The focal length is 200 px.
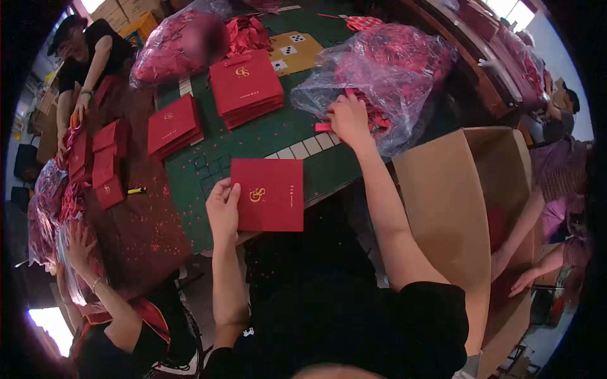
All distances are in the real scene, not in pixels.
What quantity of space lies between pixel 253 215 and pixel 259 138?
172 millimetres

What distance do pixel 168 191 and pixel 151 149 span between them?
0.111 m

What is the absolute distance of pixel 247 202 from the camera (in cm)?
36.1

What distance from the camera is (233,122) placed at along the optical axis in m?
0.407

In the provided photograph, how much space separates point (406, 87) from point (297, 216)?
0.421 m

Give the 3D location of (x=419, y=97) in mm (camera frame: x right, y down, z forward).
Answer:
(246, -196, 325)

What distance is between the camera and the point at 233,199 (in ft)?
1.104

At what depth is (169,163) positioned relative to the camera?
1.279 ft

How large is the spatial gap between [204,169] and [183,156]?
0.074m

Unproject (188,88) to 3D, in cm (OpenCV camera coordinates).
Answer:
(-33.3, -29.4, 43.3)

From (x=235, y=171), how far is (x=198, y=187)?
0.101 m

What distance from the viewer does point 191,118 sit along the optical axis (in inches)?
14.22

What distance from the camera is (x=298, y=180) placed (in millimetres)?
380

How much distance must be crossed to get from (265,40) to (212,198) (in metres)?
0.461

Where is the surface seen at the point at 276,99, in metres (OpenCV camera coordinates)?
(-0.060, -0.205, 0.404)

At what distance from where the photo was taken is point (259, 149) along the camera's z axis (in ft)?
1.341

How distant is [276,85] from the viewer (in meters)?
0.391

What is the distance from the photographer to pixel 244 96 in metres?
0.370
